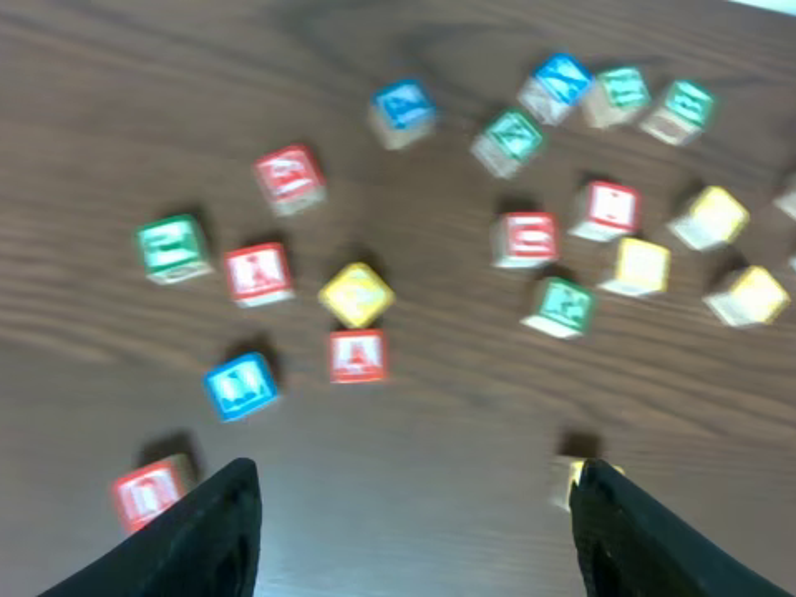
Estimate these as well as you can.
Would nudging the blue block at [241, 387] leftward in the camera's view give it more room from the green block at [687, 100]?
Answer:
Yes.
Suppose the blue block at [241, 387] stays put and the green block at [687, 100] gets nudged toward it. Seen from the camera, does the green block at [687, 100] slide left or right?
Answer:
Left.
